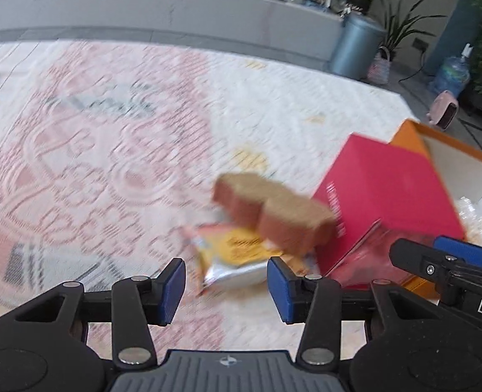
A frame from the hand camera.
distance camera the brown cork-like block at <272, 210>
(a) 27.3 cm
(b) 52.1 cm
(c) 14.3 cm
(a)
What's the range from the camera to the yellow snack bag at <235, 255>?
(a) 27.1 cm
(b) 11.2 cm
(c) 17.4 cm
(a)
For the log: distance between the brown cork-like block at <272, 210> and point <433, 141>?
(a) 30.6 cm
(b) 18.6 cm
(a)
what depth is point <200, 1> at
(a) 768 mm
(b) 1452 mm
(b)
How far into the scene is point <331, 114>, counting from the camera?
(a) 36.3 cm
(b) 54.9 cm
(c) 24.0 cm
(b)
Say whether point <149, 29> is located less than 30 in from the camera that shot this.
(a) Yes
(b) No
(b)
